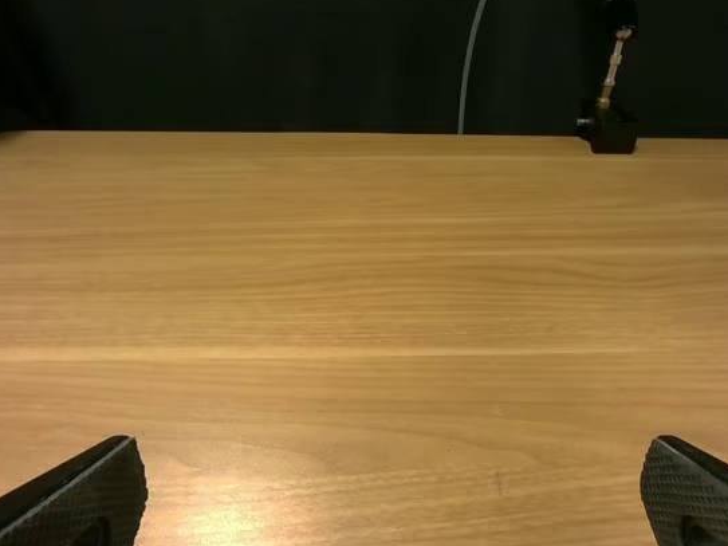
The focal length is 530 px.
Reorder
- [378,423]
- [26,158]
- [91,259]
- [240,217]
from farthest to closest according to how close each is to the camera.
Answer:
1. [26,158]
2. [240,217]
3. [91,259]
4. [378,423]

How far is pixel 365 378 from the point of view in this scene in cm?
29.8

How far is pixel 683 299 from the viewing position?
35.4cm

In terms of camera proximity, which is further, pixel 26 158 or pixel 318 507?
pixel 26 158

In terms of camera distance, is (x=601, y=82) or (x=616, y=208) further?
(x=601, y=82)

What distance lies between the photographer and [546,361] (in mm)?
308

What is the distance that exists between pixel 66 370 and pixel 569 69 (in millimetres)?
581

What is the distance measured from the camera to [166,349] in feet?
1.041

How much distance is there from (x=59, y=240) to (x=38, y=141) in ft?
0.739

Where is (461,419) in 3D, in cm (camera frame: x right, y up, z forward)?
(5.2, -7.8, 27.4)

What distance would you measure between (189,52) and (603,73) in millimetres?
475

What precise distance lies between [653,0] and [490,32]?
208 mm

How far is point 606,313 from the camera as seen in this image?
34.4 centimetres

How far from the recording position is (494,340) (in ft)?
1.057

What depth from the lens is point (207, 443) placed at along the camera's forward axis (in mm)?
263

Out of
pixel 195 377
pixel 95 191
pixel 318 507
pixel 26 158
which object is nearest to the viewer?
pixel 318 507

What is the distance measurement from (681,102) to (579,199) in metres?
0.325

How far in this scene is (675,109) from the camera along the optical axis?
2.196 feet

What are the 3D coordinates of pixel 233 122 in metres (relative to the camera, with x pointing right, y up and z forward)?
(-0.155, 0.179, 0.638)

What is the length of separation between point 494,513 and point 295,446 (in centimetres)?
10.0

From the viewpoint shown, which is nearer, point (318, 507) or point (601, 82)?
point (318, 507)

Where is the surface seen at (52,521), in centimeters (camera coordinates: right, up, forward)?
(-3.8, -3.0, 6.4)

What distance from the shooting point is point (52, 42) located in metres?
0.596
